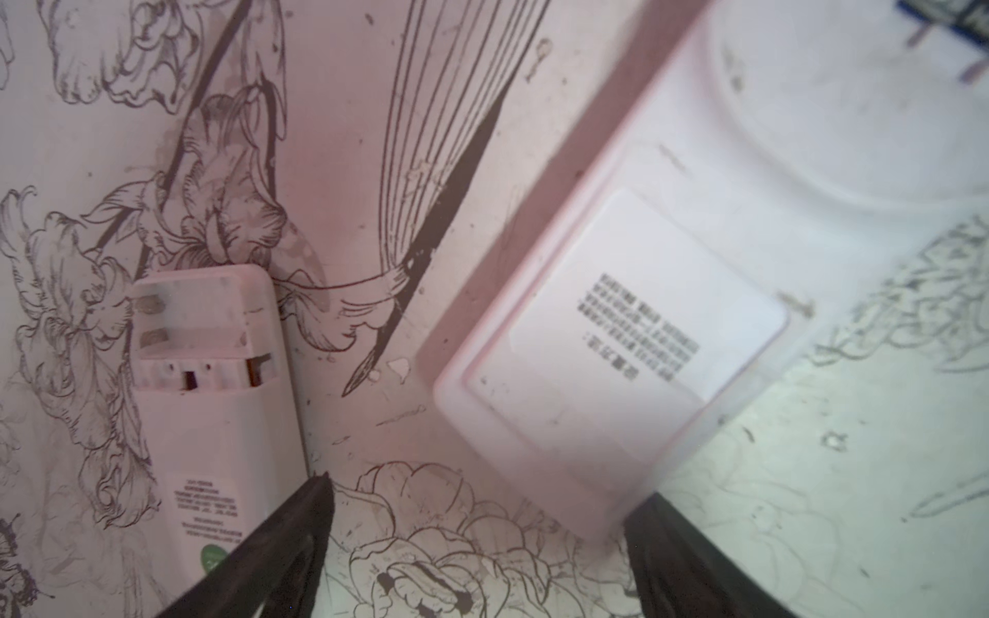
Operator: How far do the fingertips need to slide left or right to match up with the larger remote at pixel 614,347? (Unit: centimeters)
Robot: 3.1 centimeters right
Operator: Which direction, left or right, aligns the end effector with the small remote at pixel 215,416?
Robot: Left
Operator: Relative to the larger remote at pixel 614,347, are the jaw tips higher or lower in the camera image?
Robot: Lower
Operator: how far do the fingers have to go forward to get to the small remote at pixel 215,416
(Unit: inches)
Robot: 0.8 inches
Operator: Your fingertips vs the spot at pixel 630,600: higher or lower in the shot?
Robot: Higher
